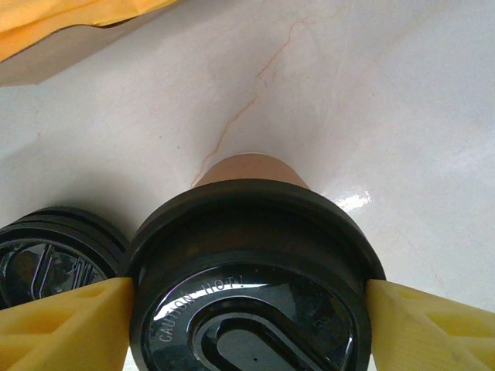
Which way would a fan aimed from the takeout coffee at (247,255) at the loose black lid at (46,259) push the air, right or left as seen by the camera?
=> left
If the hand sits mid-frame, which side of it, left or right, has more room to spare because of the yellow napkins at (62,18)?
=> right
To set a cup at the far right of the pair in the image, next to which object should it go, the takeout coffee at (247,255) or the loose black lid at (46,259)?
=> the takeout coffee
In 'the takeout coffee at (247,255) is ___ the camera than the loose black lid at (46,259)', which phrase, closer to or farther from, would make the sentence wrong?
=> farther from
